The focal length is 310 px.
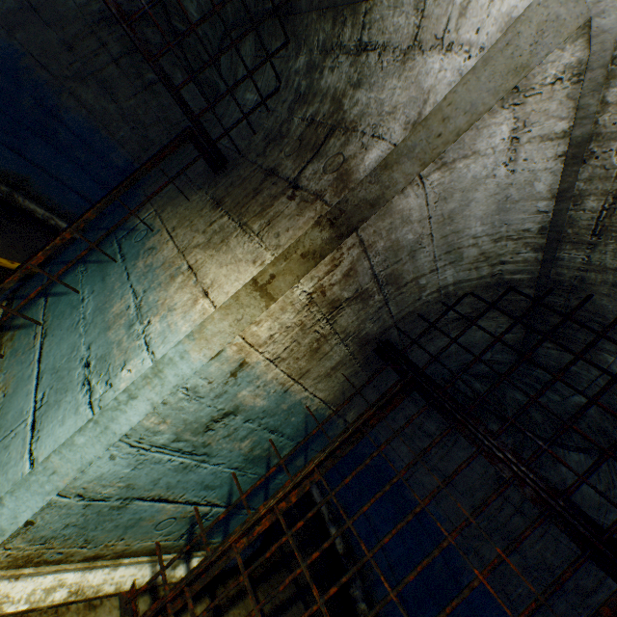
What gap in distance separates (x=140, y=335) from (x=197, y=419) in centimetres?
47

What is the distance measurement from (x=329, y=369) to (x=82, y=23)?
444 cm

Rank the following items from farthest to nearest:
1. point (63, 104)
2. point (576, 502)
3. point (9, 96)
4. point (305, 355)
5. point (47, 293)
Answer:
1. point (63, 104)
2. point (9, 96)
3. point (576, 502)
4. point (47, 293)
5. point (305, 355)

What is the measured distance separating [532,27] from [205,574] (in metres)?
2.68

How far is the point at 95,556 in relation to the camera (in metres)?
1.63

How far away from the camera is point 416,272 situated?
5.43ft

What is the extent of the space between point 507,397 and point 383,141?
3.61 m

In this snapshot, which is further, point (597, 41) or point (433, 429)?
point (433, 429)

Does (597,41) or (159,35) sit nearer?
(597,41)

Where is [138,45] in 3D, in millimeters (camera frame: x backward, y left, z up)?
(-1474, 813, 1255)

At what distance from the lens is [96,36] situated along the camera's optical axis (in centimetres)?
345

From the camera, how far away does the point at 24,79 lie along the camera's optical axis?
3311 mm

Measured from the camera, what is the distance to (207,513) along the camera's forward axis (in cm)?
202

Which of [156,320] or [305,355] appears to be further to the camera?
[305,355]

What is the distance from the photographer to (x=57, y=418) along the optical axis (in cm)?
136

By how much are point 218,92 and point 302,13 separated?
122 inches

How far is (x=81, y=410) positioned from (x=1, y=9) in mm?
3729

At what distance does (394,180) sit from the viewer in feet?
4.09

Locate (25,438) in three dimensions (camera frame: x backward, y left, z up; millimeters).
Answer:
(-1382, 1267, -581)

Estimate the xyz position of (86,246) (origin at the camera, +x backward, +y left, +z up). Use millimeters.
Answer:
(-2373, 1709, 478)

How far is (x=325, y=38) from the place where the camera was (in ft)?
5.11

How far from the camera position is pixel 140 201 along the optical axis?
2.40 meters

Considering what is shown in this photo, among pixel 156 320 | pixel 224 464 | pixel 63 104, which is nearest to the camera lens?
pixel 156 320
